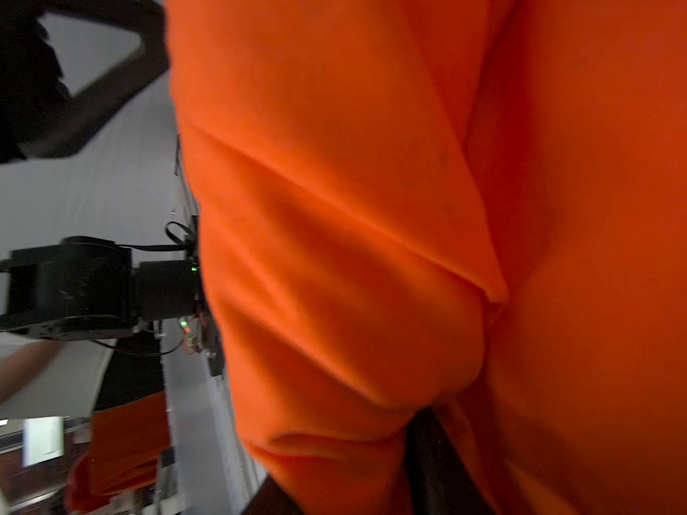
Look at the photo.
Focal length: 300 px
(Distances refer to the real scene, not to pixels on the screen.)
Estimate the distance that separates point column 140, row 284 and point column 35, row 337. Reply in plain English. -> They're about 8.0 cm apart.
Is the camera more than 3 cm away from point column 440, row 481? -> Yes
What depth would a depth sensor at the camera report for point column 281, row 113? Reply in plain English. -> About 5.1 cm from the camera.
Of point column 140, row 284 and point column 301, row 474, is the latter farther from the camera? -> No
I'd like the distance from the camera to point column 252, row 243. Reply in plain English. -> Looks like 5.8 cm.
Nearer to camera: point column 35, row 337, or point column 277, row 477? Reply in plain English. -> Point column 277, row 477, I think.
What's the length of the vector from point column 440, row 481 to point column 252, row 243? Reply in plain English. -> 6.2 cm
